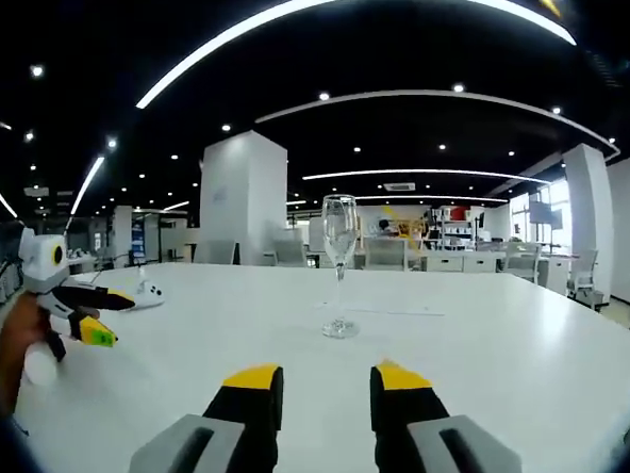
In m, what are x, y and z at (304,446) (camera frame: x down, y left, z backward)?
(0.163, 0.010, -0.118)

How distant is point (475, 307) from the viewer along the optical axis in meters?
0.422

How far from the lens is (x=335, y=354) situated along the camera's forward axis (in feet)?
0.935

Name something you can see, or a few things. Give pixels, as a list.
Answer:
- stemmed glass (338, 262)
- table (513, 339)

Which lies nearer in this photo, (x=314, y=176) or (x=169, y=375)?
(x=169, y=375)

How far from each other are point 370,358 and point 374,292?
15.89 inches

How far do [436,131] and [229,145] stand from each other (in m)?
3.295

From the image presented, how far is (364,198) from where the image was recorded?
16.635 ft

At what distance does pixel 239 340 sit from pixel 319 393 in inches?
7.38

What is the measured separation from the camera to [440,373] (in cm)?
20.3

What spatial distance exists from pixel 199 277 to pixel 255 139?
247.8 cm

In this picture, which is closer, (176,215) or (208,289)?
(208,289)

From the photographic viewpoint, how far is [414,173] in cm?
478.9

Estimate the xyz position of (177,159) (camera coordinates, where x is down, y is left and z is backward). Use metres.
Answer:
(-1.632, 2.796, -3.780)

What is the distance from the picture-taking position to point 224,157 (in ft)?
9.527

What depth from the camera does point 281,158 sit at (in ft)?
11.348

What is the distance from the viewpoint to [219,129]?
308.7 cm

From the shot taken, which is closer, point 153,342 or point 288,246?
point 153,342
